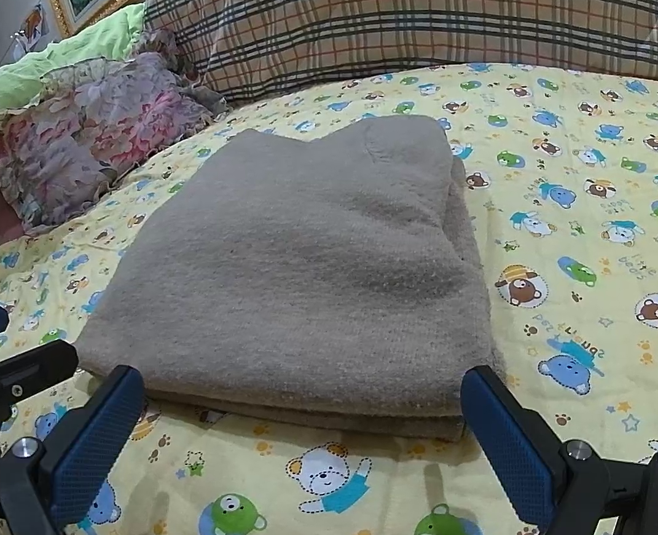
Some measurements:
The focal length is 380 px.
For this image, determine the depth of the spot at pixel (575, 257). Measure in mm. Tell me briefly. Along the camera's viewing axis, the spot at pixel (575, 257) is 217 millimeters out.
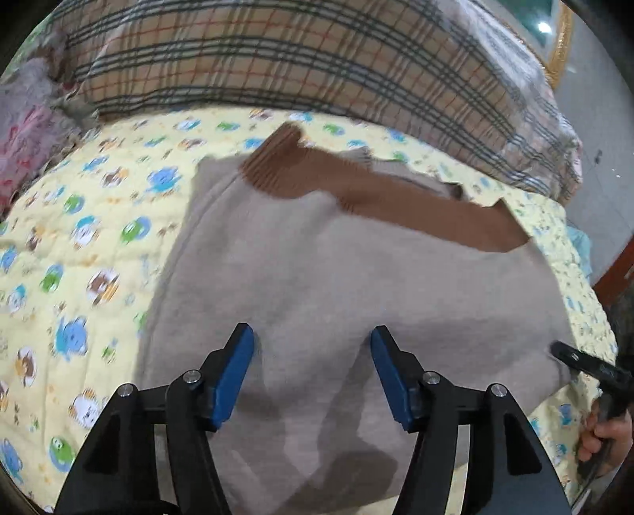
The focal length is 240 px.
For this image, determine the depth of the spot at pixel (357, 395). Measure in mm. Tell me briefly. Along the camera's viewing axis, the spot at pixel (357, 395) is 113 millimeters out.
